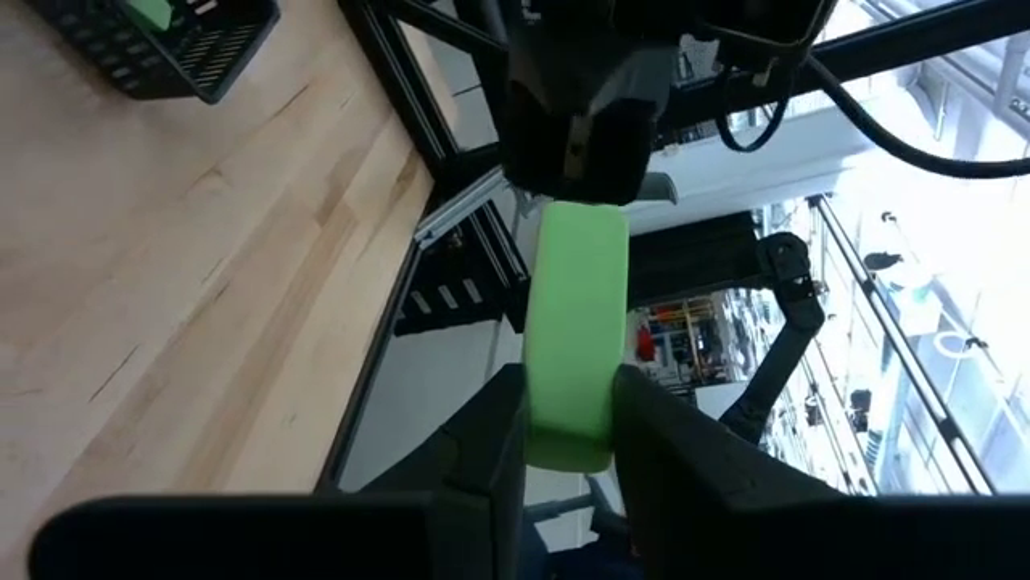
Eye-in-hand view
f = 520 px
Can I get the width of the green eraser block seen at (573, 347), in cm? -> 2.0 cm
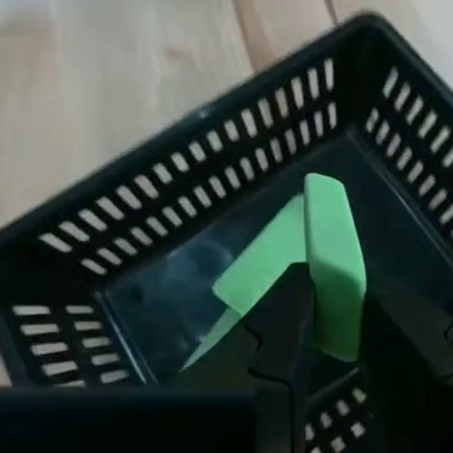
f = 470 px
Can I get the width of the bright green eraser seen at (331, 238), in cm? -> 1.1 cm
